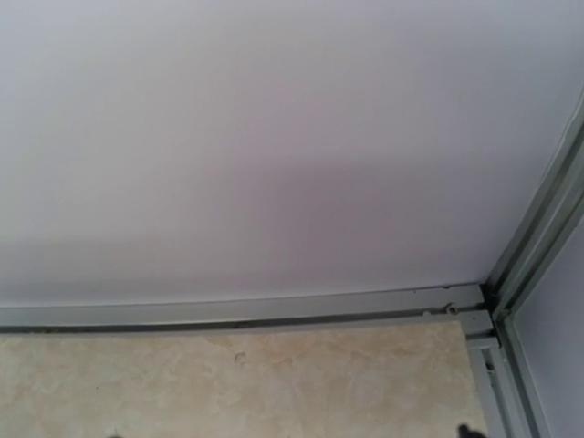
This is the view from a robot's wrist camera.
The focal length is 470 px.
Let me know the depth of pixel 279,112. 276 mm.
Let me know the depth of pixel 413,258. 410 mm.
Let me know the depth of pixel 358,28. 237 mm.
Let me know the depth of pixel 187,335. 402 mm.
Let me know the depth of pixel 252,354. 390 mm.
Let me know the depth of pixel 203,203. 333 mm.
